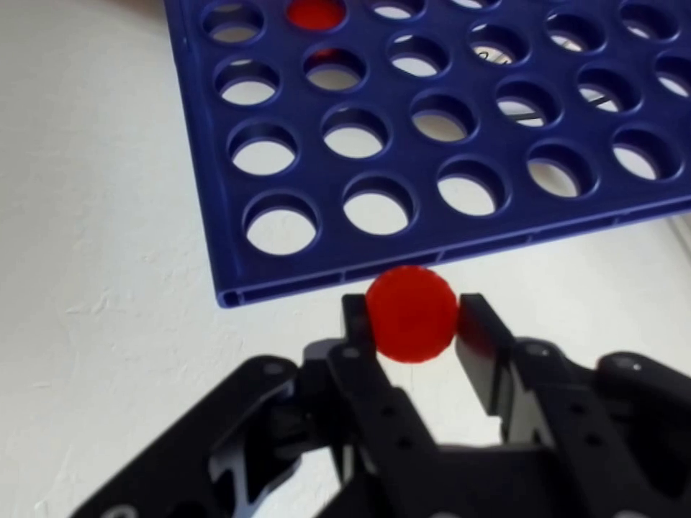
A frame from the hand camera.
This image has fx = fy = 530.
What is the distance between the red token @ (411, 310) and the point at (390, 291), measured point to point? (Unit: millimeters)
9 mm

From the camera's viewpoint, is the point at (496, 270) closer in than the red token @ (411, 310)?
Nope

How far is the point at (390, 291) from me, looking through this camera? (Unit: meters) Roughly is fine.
0.16 m

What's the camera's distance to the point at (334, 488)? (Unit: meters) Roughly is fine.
0.30 m

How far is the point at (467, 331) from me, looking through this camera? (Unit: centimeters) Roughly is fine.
16 cm

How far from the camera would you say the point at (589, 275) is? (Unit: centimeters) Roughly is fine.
75 cm

